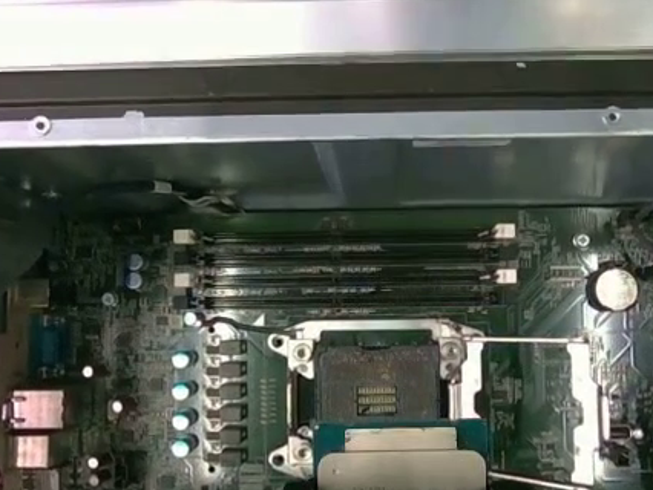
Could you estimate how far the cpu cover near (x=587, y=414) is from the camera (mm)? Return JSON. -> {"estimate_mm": 275}
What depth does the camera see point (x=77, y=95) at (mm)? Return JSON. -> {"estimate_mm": 153}
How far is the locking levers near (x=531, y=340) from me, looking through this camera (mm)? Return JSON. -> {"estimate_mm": 281}
